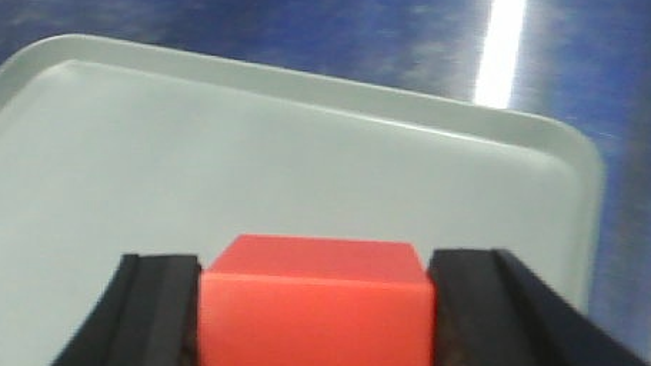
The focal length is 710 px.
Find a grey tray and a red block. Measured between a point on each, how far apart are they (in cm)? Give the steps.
Grey tray: pixel (100, 149), depth ~ 38.3 cm
Red block: pixel (316, 328), depth ~ 9.6 cm
Offset across the image ~ 11.5 cm
Depth offset = 38.3 - 9.6 = 28.7 cm
Distance = sqrt(offset across the image**2 + depth offset**2) = sqrt(11.5**2 + 28.7**2) = 30.9 cm
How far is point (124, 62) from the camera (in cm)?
42.9
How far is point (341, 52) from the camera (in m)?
0.409
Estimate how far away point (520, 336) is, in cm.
8.8
